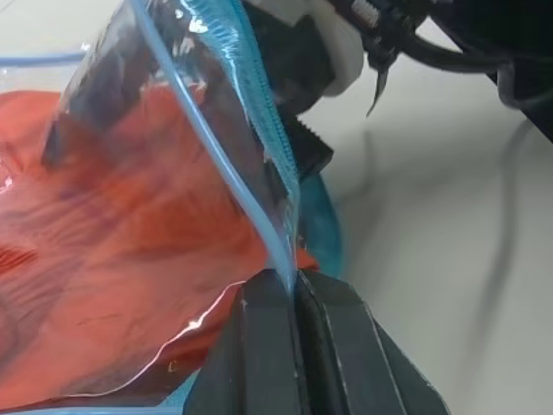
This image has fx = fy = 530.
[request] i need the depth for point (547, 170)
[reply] 28.2 cm, roughly.
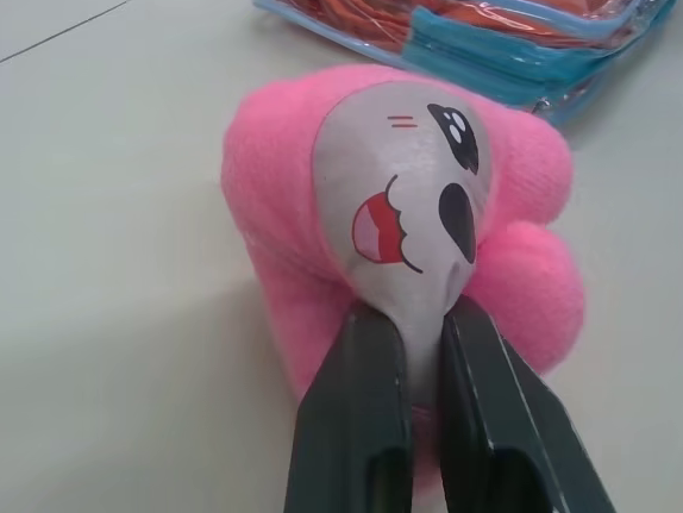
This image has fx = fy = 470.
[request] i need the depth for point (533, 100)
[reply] 18.5 cm, roughly.
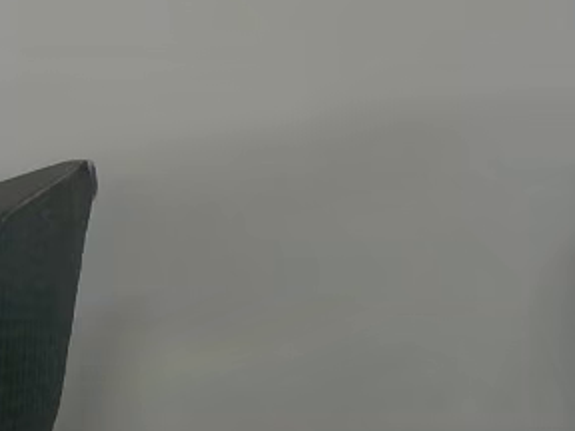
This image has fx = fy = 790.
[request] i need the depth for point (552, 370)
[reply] 10.0 cm, roughly.
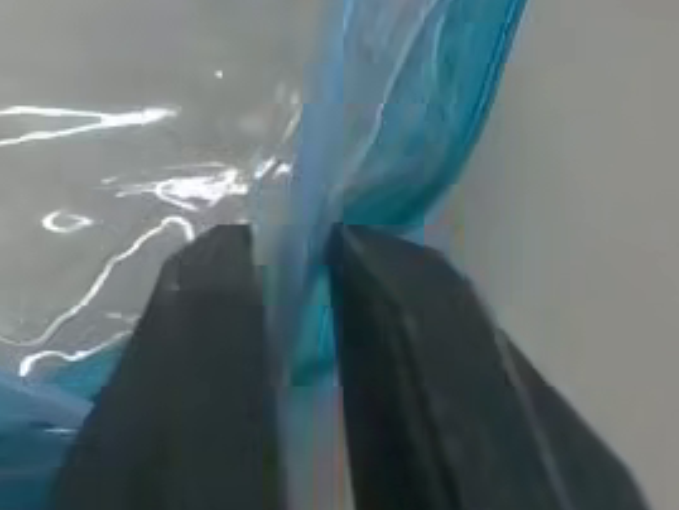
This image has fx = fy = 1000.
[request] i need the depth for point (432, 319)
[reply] 7.6 cm, roughly.
